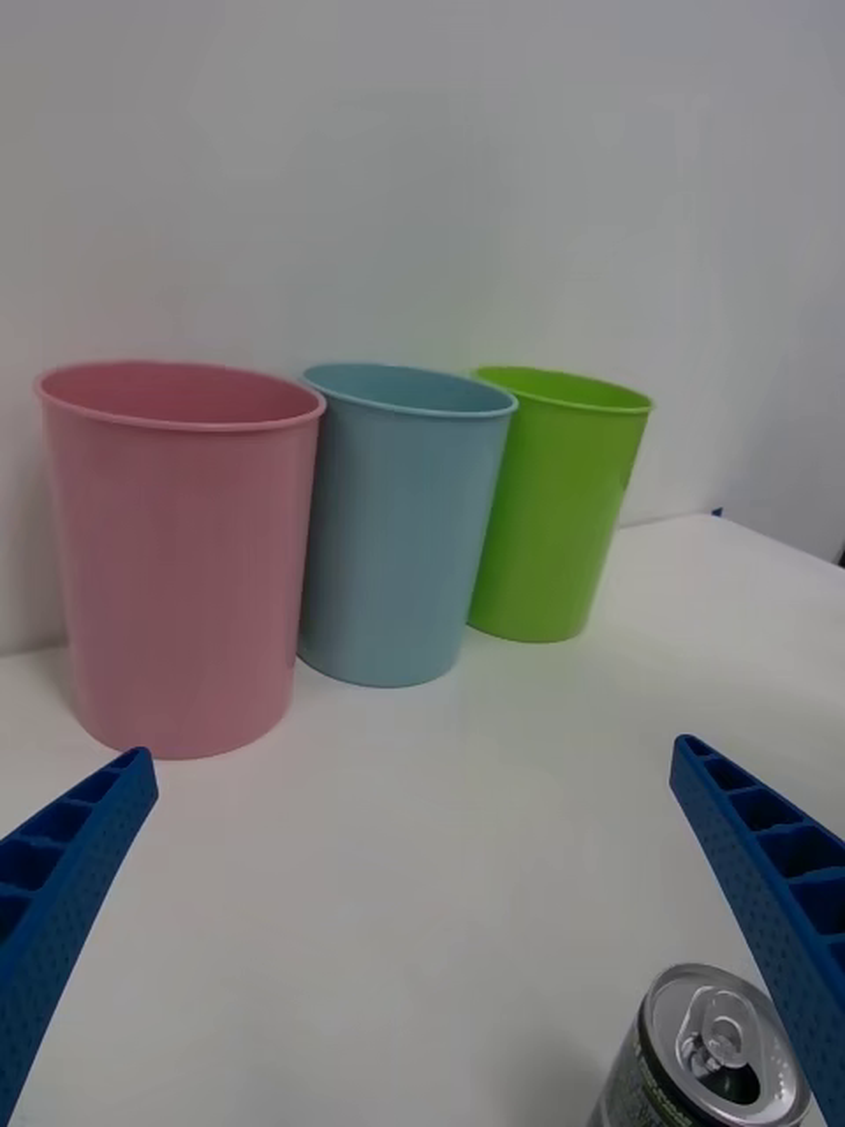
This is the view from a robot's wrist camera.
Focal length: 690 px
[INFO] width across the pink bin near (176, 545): 14.5 centimeters
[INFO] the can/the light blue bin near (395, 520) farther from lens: the light blue bin
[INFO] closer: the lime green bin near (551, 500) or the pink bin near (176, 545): the pink bin
